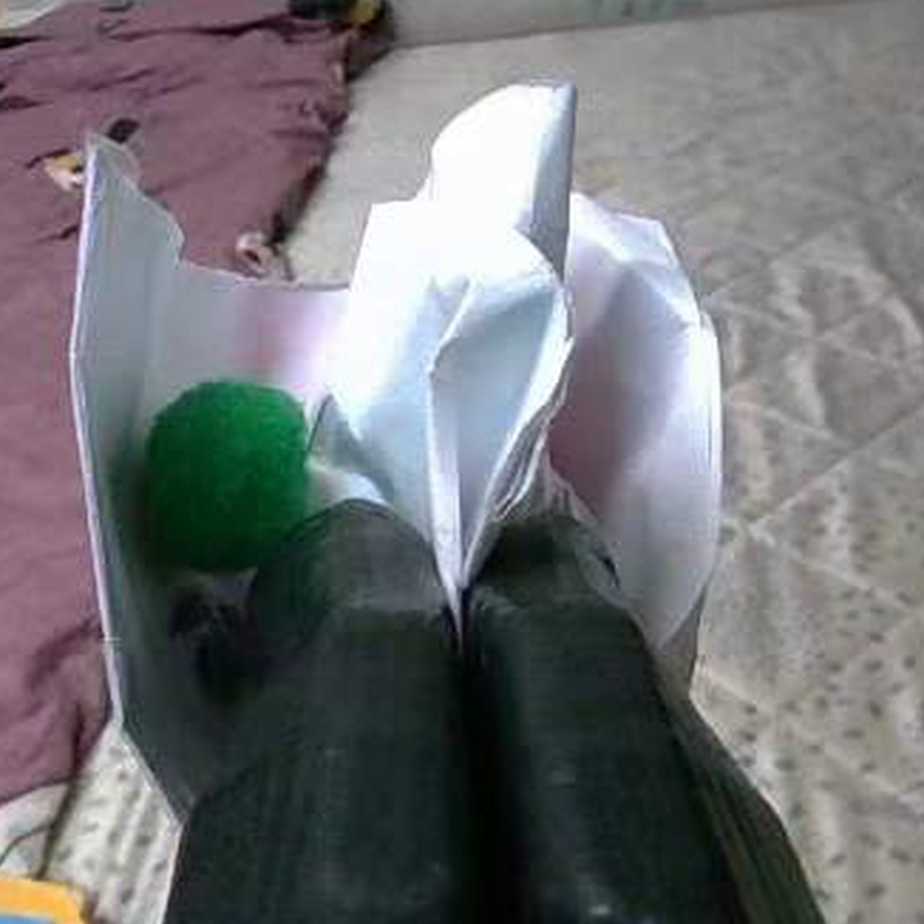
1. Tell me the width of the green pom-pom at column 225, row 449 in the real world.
1.4cm
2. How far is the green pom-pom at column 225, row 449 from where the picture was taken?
9.9cm
